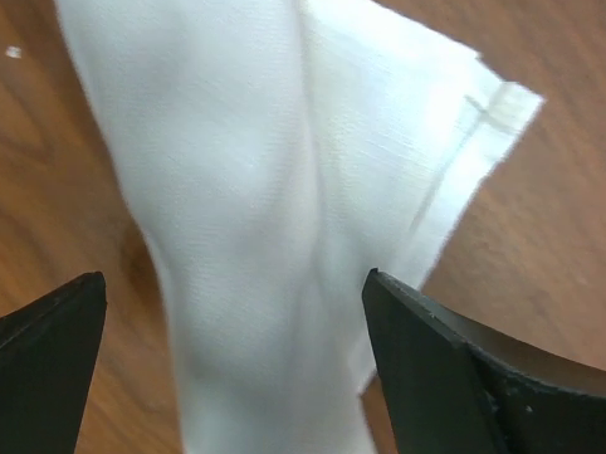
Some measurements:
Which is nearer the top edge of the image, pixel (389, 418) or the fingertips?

the fingertips

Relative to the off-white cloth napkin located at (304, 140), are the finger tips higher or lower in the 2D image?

lower

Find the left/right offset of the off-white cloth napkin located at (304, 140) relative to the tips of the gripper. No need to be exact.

2 centimetres to the right

